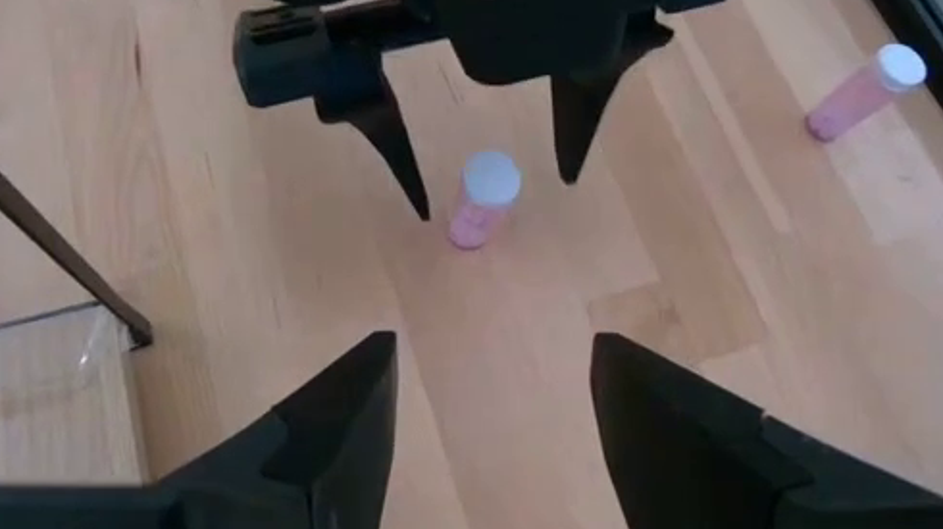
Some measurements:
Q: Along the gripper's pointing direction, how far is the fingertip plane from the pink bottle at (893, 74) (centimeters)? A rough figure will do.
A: 25
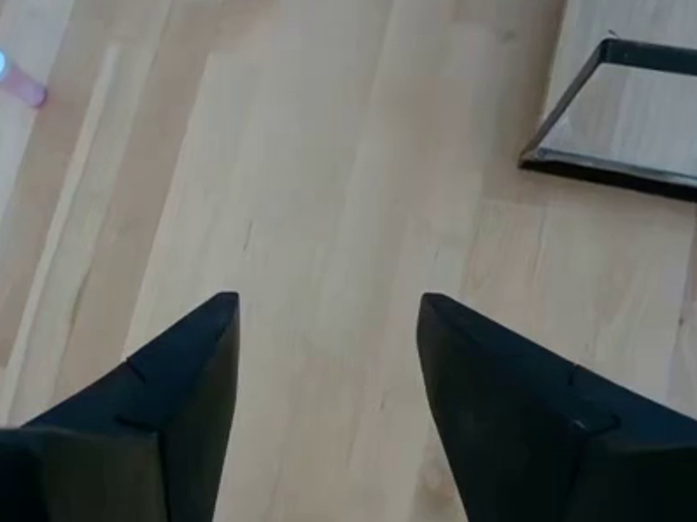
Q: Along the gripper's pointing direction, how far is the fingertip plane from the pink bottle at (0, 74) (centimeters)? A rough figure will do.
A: 36
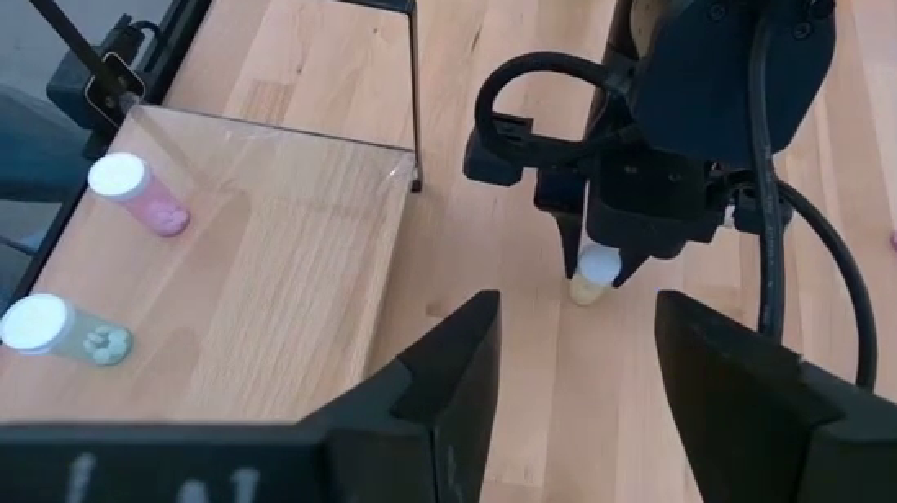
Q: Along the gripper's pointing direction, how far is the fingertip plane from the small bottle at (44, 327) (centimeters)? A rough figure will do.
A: 11
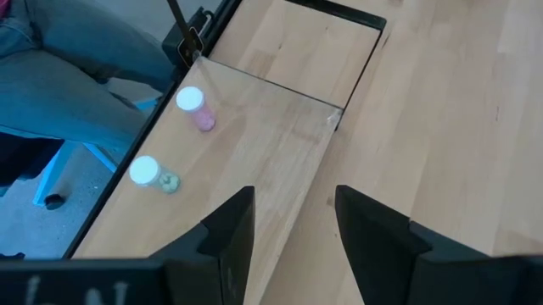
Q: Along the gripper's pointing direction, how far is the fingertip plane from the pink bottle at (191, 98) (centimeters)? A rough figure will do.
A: 17
